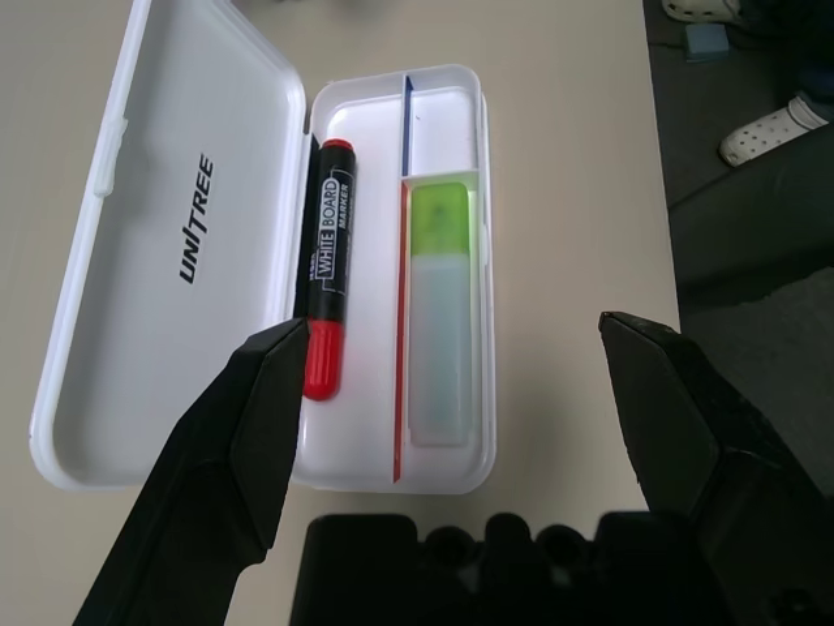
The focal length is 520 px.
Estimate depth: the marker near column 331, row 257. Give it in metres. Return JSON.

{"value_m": 0.227}

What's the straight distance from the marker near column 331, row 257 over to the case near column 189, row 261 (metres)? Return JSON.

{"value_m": 0.059}

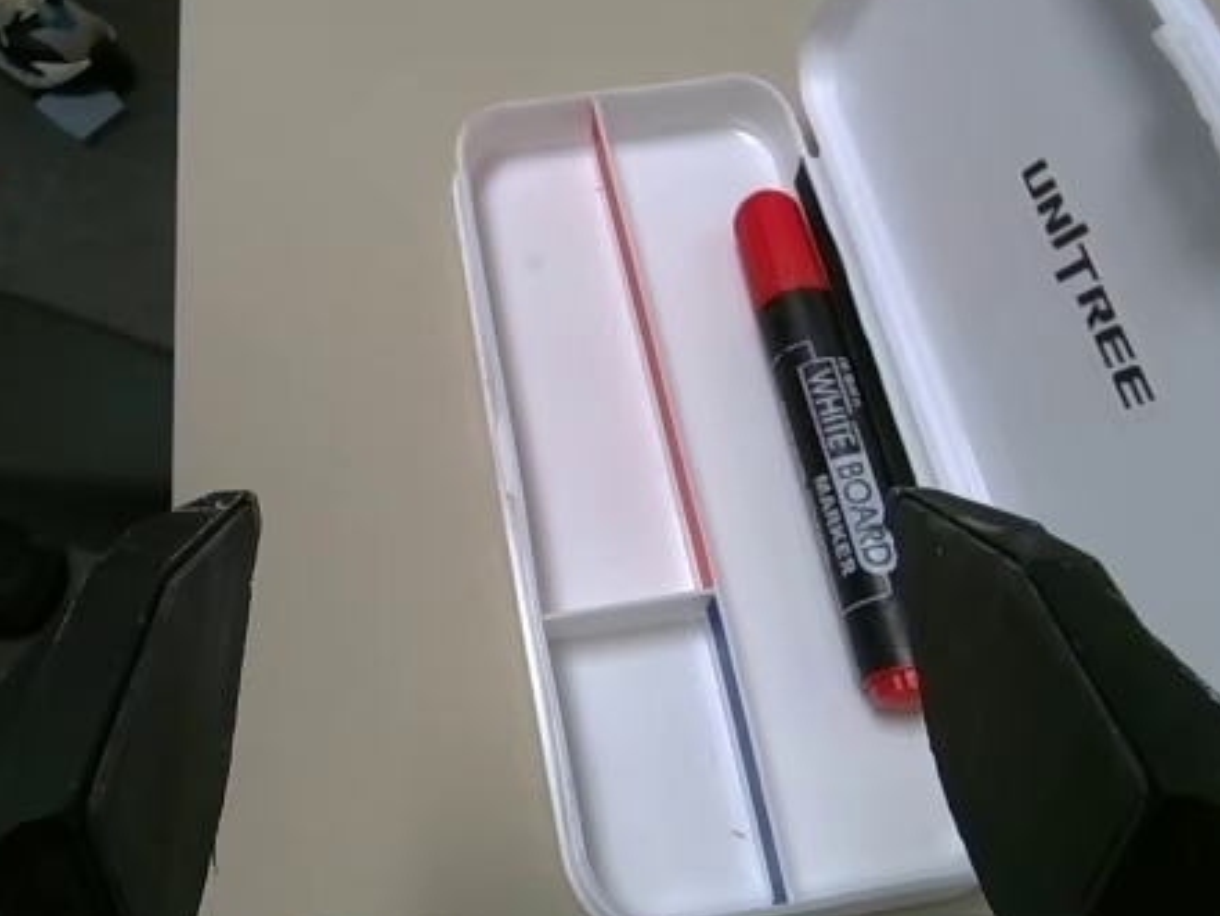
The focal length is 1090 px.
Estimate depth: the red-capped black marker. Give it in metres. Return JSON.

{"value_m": 0.225}

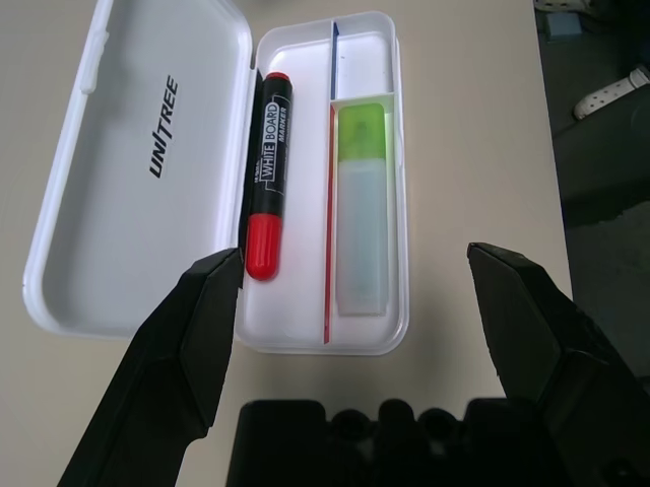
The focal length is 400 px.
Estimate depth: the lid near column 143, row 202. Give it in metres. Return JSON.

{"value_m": 0.172}

